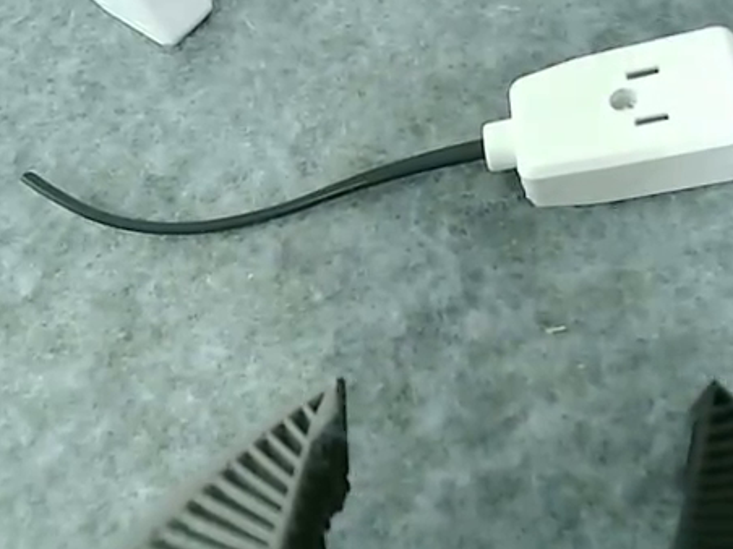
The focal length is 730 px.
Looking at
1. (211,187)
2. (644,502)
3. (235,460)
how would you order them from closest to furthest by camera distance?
(235,460)
(644,502)
(211,187)

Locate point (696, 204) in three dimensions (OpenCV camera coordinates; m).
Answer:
(0.074, -0.016, 0.160)

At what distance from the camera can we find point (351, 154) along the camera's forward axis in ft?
0.626

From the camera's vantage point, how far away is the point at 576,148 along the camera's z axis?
15.5 centimetres

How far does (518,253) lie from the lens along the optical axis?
0.168 meters

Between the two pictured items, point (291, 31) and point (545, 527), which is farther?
point (291, 31)

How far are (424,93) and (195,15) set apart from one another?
0.075 metres

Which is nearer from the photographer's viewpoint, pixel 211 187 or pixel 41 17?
pixel 211 187

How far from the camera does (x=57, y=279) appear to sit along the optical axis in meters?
0.201

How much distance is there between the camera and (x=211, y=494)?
0.317ft

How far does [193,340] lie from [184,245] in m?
0.027

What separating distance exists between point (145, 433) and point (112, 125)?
0.092 m

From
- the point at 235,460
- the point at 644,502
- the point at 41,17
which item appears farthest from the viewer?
the point at 41,17

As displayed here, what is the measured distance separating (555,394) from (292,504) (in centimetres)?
7.7

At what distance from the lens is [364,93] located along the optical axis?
0.197 metres

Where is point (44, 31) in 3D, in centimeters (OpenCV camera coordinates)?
(-10.1, -7.7, 24.0)

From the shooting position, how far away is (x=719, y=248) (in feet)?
0.509

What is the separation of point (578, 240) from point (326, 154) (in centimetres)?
6.9

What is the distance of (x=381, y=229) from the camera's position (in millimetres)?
180

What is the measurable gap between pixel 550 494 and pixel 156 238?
11.9cm

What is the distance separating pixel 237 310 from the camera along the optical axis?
18.3 centimetres

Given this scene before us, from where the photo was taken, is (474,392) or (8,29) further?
(8,29)

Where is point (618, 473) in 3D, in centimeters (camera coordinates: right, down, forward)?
(5.1, 4.0, 14.4)
